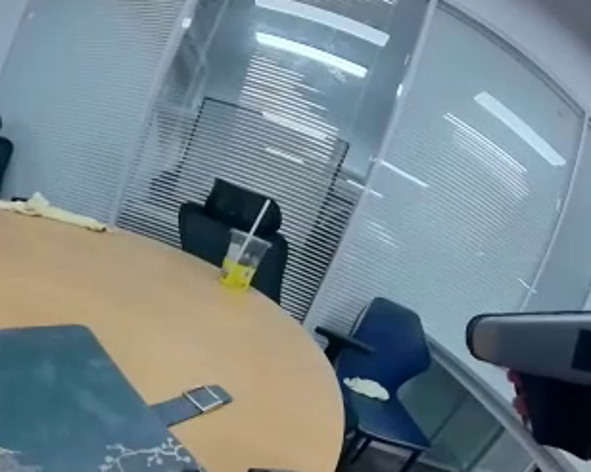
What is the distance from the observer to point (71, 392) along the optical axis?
0.119 m

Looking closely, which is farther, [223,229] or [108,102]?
[108,102]

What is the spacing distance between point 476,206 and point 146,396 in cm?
166.6

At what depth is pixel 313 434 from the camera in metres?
0.213

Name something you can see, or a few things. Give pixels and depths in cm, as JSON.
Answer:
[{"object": "notebook", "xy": [22, 434], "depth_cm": 7.4}]

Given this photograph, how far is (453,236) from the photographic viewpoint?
4.747ft

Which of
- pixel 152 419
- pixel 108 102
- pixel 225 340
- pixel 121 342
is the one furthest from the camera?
pixel 108 102

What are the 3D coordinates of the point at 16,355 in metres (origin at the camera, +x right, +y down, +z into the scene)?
(-0.177, 0.066, 0.119)

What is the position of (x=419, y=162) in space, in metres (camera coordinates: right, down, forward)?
(0.585, -0.363, 1.432)

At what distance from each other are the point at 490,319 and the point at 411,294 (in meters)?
1.385

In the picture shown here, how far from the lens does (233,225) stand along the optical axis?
3.885 ft

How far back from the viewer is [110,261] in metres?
0.445

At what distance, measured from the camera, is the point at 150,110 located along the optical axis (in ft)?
4.281

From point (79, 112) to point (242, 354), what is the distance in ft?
5.266

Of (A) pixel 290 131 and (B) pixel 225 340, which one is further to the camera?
(A) pixel 290 131

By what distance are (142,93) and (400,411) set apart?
6.224ft

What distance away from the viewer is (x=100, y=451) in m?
0.091

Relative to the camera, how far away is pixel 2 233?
0.360 m
